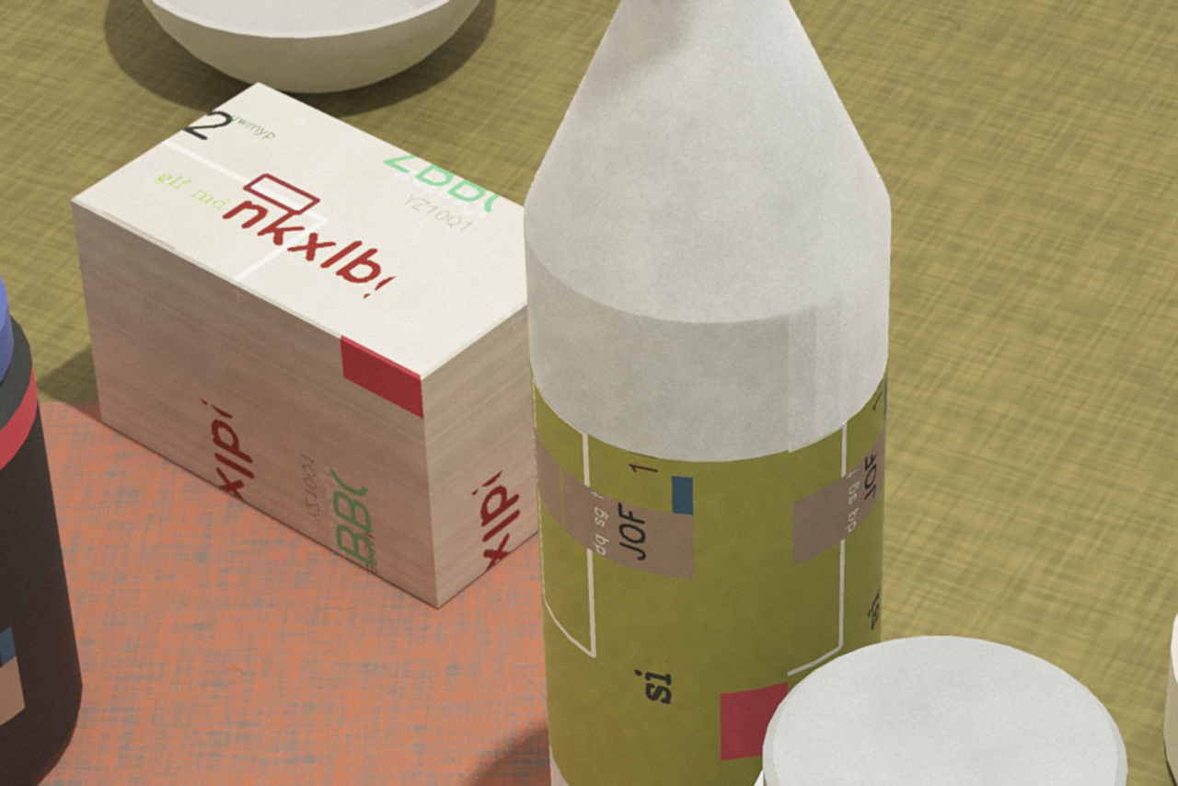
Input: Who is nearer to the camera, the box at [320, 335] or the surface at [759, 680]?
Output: surface at [759, 680]
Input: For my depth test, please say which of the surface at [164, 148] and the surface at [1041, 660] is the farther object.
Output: surface at [164, 148]
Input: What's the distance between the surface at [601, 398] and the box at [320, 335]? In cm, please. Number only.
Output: 18.1
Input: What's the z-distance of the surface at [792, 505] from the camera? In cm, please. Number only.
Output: 76.3
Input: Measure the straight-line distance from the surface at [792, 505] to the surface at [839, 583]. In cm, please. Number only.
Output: 3.1
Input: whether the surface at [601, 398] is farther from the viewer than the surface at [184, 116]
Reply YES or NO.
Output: NO
